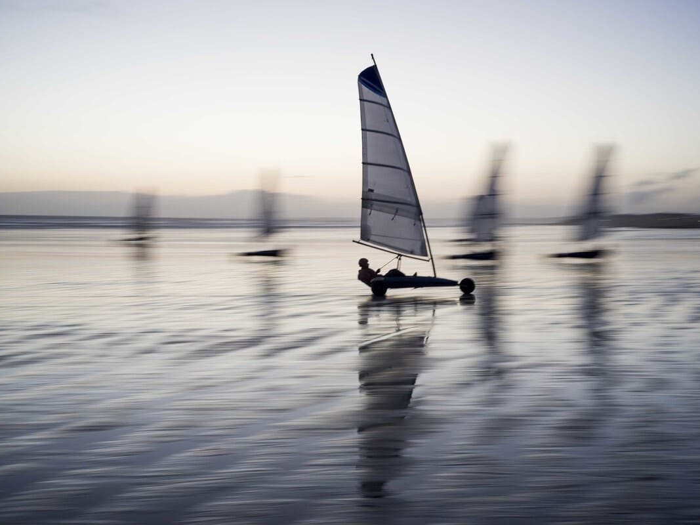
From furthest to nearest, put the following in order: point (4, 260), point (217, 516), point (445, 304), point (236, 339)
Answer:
point (4, 260) → point (445, 304) → point (236, 339) → point (217, 516)

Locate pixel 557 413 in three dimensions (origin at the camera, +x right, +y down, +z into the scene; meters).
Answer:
(2.50, 1.81, 9.08)

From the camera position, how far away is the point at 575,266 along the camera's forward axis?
37.6 meters

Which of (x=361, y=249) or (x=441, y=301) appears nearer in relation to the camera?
(x=441, y=301)

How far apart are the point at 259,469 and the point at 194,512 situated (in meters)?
1.09

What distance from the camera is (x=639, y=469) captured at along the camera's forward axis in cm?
694

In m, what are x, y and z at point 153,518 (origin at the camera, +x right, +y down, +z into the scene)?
(-1.52, 1.98, 5.90)

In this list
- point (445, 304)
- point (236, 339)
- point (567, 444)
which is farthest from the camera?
point (445, 304)

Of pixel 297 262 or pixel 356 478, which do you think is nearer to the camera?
pixel 356 478

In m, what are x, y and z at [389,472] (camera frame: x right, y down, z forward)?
(0.36, 1.94, 7.01)

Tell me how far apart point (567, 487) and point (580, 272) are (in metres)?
28.8

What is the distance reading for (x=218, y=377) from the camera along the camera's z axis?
11386mm

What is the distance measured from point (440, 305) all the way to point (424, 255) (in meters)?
4.58

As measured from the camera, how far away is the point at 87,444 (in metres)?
7.88

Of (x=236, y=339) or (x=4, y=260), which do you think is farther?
(x=4, y=260)

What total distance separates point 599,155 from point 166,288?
2996 centimetres

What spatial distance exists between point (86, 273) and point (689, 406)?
27.5 meters

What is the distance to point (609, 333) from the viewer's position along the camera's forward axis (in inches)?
616

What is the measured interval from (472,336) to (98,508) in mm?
10298

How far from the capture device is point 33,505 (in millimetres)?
6172

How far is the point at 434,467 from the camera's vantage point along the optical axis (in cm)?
709

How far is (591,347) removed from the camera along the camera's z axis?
13843 millimetres

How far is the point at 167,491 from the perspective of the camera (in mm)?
6483
